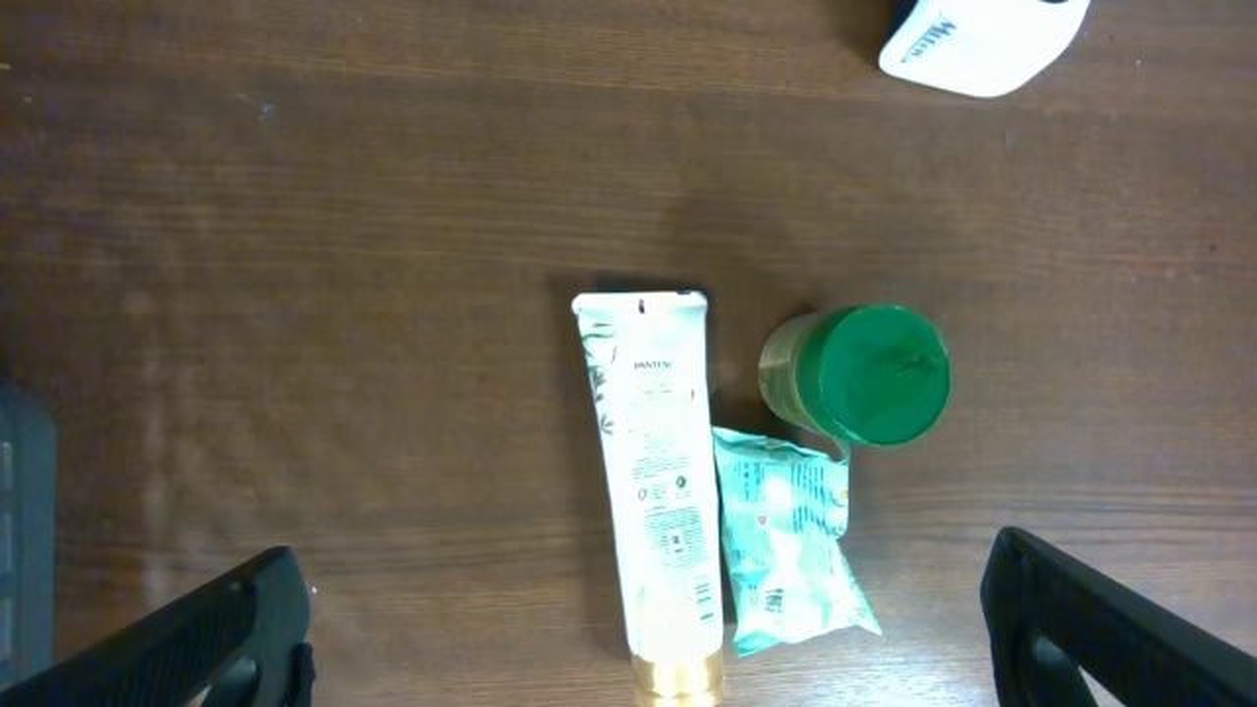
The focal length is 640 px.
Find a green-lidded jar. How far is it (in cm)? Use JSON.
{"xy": [853, 362], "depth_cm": 28.9}
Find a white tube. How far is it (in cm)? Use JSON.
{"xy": [643, 326], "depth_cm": 34.0}
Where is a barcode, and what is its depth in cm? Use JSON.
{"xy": [774, 598], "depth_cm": 34.3}
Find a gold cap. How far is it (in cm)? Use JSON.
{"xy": [692, 678], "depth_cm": 31.4}
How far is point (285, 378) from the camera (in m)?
0.336
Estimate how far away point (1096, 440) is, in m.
0.399
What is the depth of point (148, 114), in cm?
33.0
